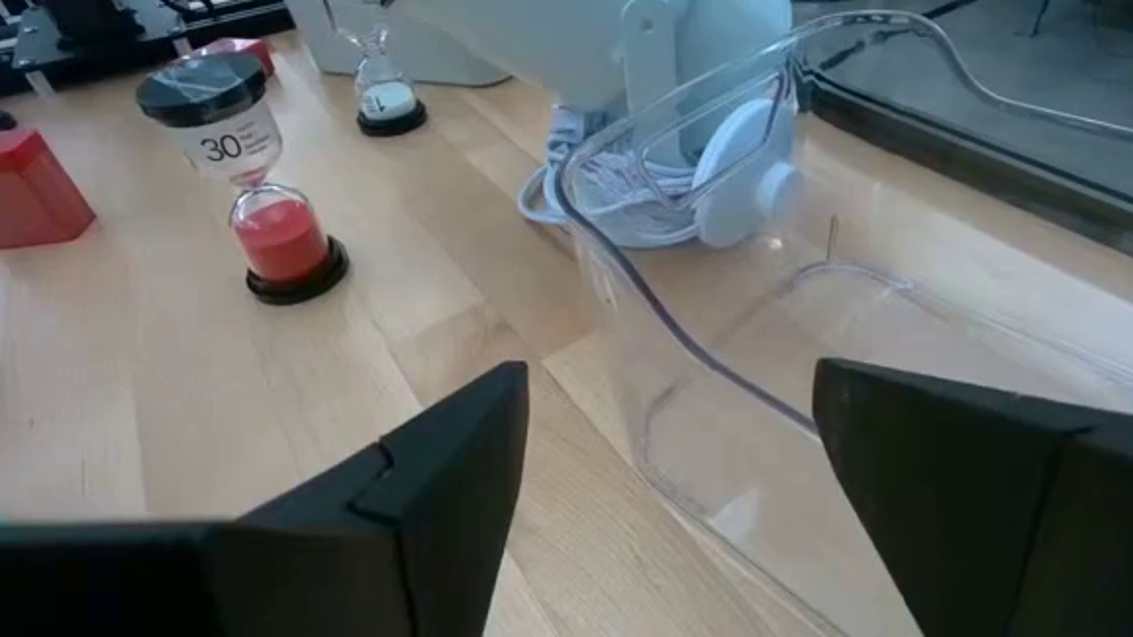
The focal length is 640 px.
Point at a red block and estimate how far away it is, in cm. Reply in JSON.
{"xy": [44, 214], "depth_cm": 33.7}
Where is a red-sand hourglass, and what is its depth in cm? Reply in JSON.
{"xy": [200, 95], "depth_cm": 23.7}
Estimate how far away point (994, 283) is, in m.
0.278
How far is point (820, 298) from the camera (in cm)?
27.7
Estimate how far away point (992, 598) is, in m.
0.065
